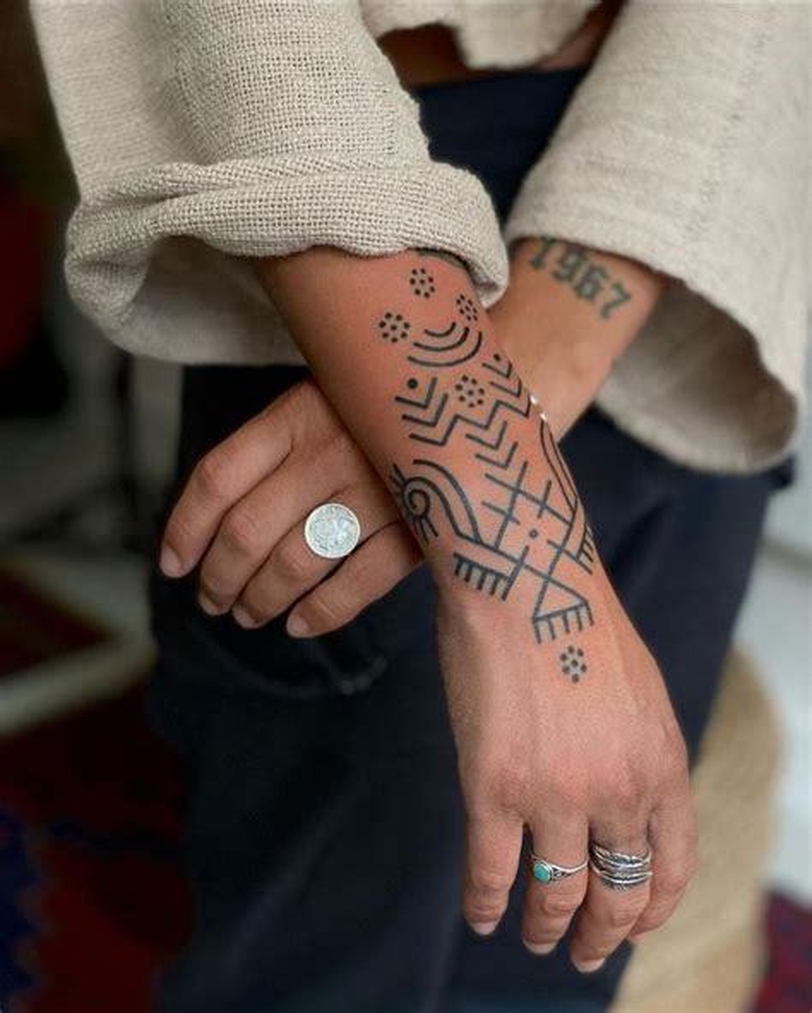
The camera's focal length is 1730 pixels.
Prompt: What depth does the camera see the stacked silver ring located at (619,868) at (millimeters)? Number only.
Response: 577

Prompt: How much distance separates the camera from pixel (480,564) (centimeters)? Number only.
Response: 56.1

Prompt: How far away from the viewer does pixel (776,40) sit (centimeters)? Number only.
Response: 66.5

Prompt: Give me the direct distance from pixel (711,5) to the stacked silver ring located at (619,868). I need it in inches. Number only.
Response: 12.8

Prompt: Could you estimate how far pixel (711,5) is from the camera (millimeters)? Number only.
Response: 662

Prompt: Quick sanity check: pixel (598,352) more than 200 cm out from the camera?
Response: Nope

